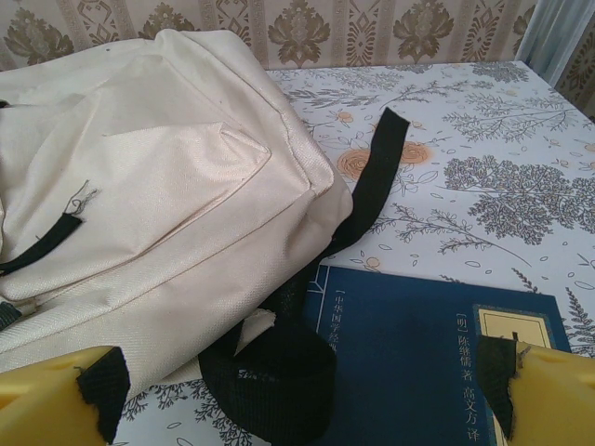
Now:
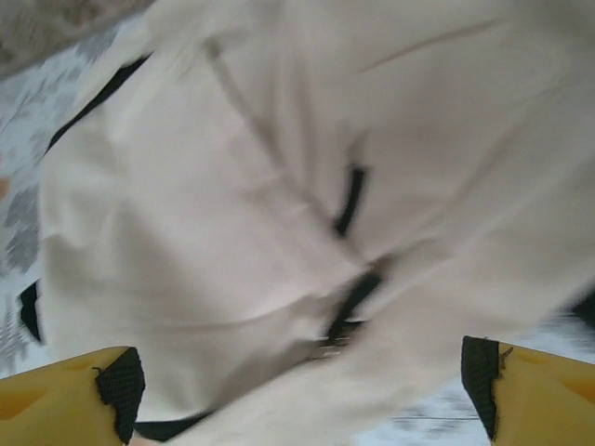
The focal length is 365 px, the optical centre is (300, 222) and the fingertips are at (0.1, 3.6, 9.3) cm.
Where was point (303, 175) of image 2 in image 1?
[18, 217]
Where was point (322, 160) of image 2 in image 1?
[41, 204]
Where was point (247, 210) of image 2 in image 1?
out of view
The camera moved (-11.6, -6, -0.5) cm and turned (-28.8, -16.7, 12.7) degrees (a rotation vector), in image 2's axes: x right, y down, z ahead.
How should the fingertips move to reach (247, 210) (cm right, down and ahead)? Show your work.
Same point in image 1: out of view, so can't triangulate
Depth by eye ≈ 24.0 cm
Right of the camera = (x - centre x) · depth / focal length = (247 - 300) · 24.0 / 365 = -3.5 cm
Down from the camera = (y - centre y) · depth / focal length = (210 - 222) · 24.0 / 365 = -0.8 cm
From the fingertips = (right, down, depth) - fingertips = (-3.5, -0.8, 24.0) - (0.1, 3.6, 9.3) = (-3.6, -4.4, 14.7) cm
Between the fingers? no
